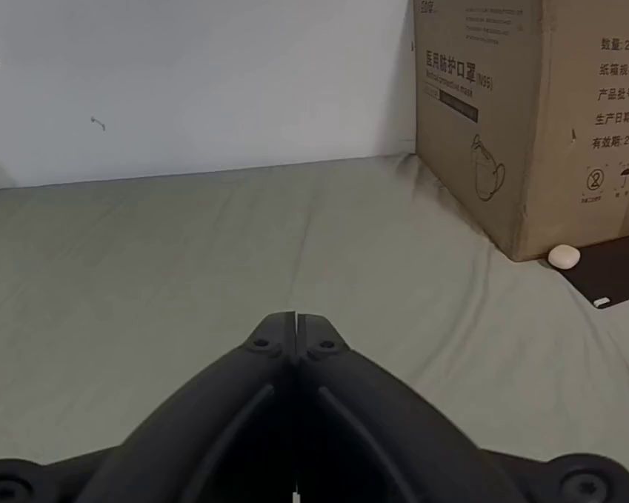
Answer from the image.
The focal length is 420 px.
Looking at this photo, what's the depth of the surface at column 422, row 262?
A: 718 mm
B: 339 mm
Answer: A: 718 mm
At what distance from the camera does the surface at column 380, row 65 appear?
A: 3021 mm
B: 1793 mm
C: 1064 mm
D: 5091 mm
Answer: C: 1064 mm
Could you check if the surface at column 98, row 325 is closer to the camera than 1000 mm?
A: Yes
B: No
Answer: A: Yes
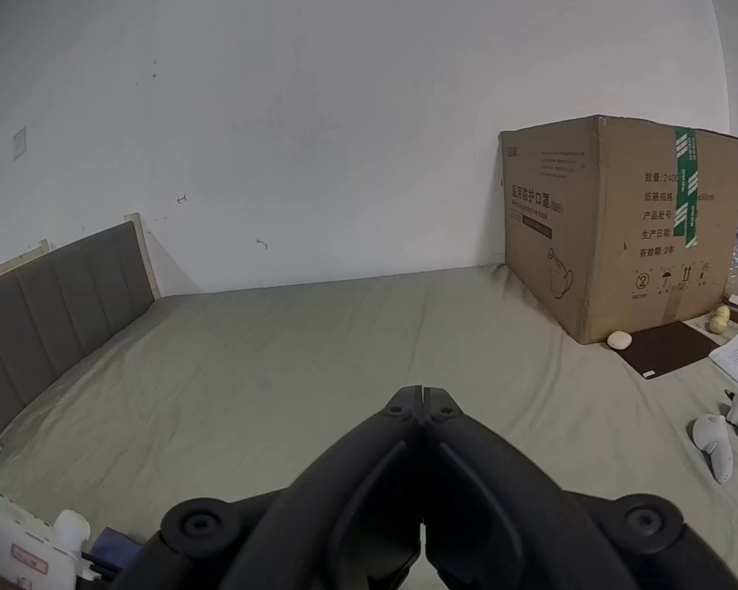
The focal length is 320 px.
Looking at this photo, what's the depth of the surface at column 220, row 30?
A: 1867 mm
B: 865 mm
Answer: B: 865 mm
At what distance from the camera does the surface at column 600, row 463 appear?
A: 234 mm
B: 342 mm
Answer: B: 342 mm
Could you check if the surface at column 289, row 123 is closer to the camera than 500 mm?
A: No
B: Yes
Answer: A: No
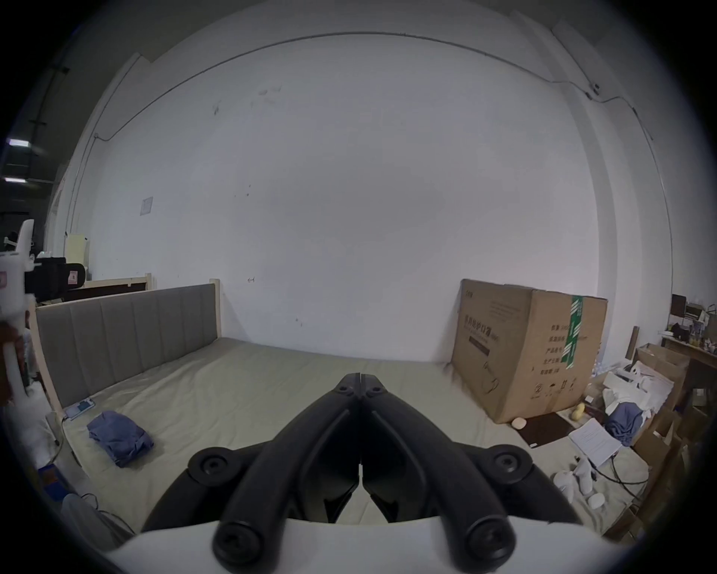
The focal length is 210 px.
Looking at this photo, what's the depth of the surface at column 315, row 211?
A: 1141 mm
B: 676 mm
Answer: A: 1141 mm
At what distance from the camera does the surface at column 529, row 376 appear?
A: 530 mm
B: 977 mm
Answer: A: 530 mm
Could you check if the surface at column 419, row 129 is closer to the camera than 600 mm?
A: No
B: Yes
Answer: A: No
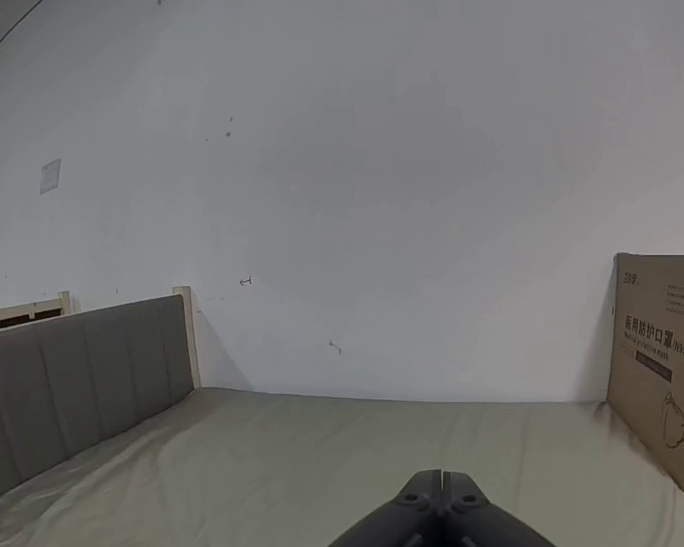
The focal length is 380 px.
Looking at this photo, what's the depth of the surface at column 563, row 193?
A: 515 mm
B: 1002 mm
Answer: B: 1002 mm
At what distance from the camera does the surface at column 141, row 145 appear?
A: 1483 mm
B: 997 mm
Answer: A: 1483 mm
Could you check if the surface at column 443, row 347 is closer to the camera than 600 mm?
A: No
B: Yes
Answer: A: No
